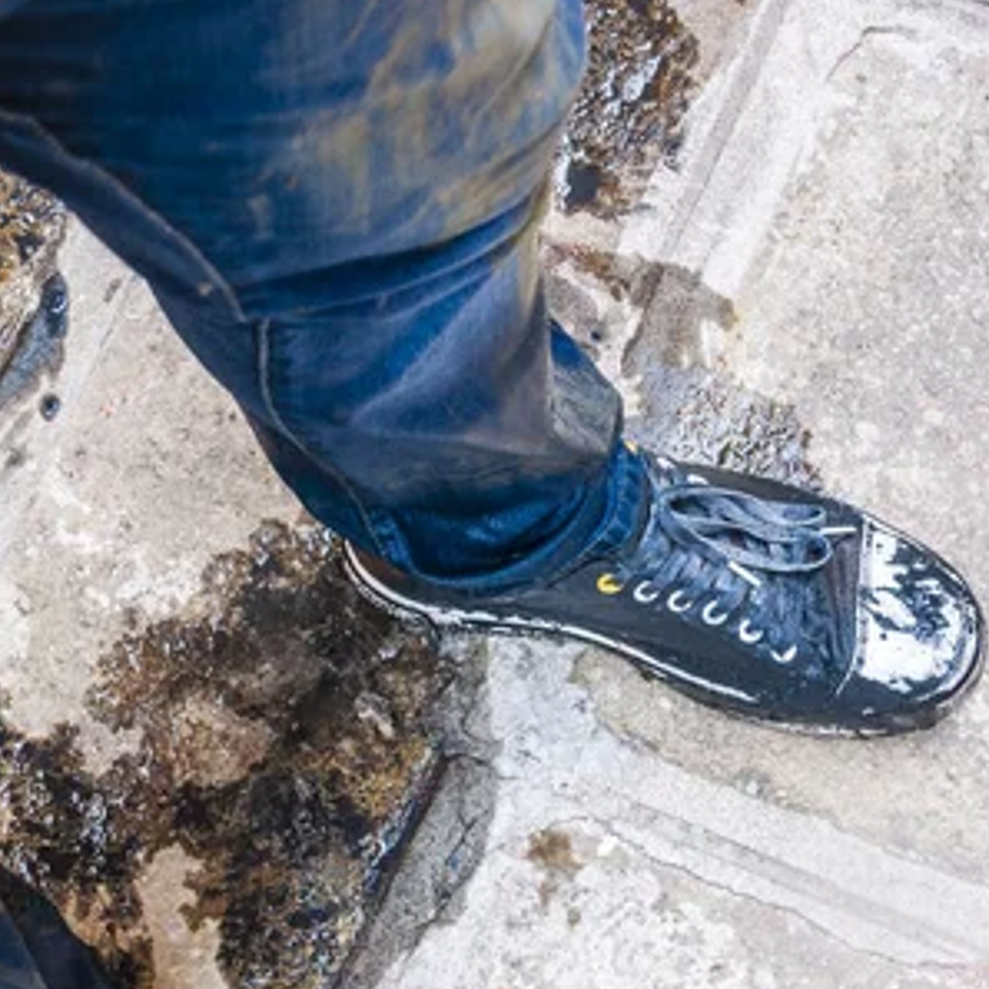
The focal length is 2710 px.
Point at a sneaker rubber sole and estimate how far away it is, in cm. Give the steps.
Position in the image: (652, 665)
Opposite edges: (353, 579), (950, 711)
Size in pixels = sqrt((950 - 353)**2 + (711 - 579)**2) = 611 px
Real size ~ 27.6 cm
Distance = focal length * real size / size in pixels = 2710 * 27.6 / 611 = 122.4 cm
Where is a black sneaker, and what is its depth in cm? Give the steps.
Position in the image: (748, 602)
Opposite edges: (350, 549), (980, 635)
Size in pixels = sqrt((980 - 350)**2 + (635 - 549)**2) = 636 px
Real size ~ 28.4 cm
Distance = focal length * real size / size in pixels = 2710 * 28.4 / 636 = 121.0 cm
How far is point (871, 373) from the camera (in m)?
1.275
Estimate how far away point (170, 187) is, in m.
0.903
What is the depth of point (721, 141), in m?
1.313
